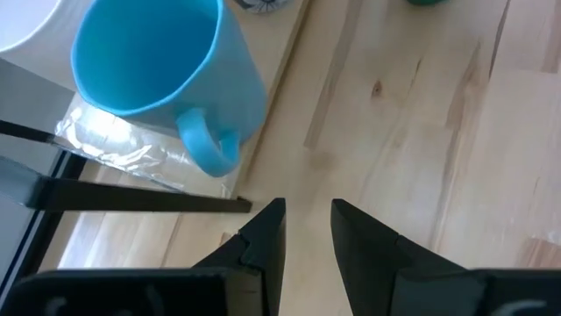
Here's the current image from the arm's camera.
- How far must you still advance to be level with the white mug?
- 9.2 cm
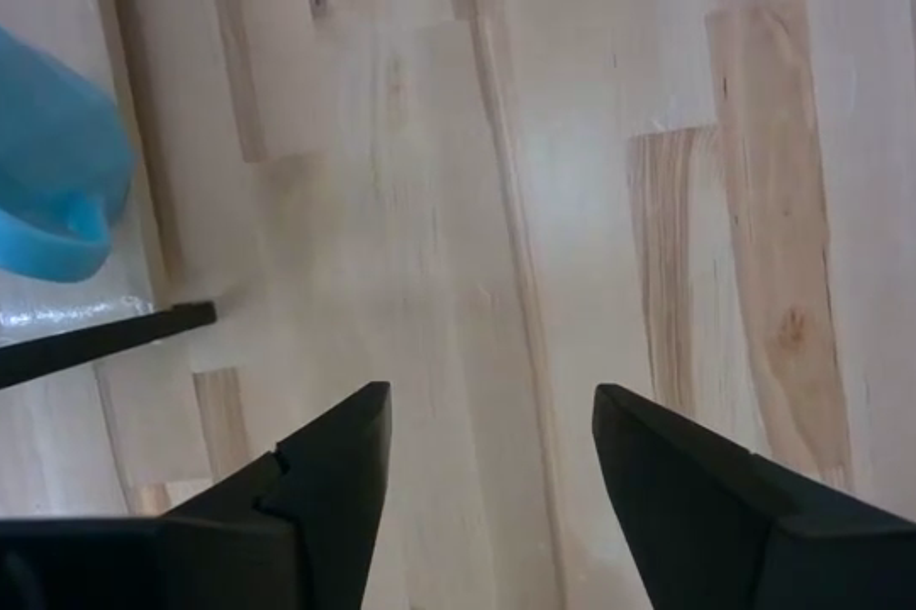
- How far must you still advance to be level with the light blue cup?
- 6.4 cm
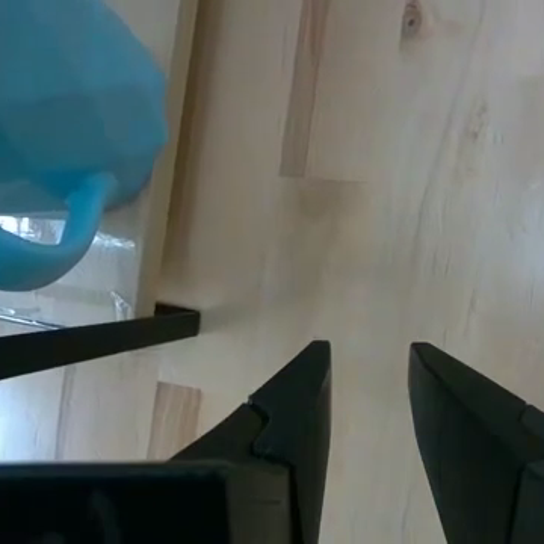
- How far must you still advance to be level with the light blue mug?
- 1.5 cm
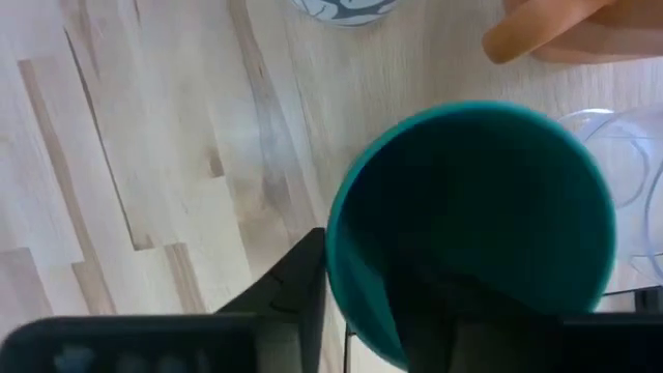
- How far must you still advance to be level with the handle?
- 2.3 cm
